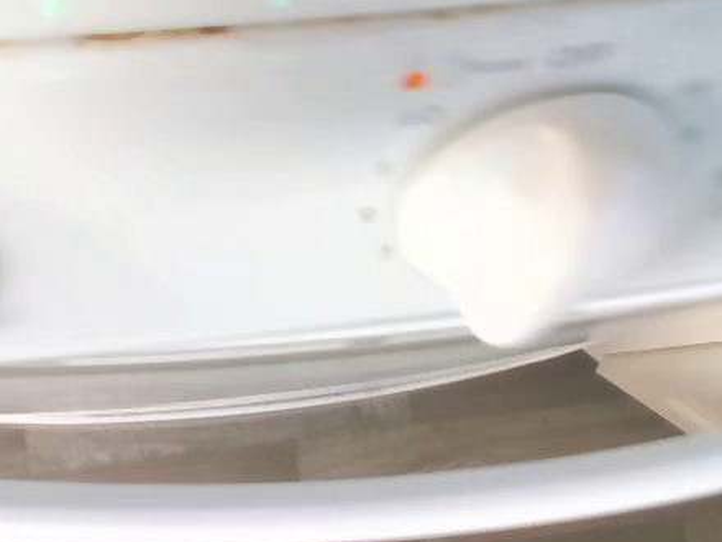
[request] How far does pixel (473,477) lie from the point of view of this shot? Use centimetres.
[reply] 26.9cm
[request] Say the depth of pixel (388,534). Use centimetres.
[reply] 25.9cm
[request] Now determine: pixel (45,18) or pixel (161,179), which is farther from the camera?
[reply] pixel (161,179)
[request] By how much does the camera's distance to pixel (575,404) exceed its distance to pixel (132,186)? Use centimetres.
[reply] 94.0cm
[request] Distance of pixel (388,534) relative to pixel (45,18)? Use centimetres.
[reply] 17.3cm
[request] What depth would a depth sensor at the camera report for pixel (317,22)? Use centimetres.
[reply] 13.8cm
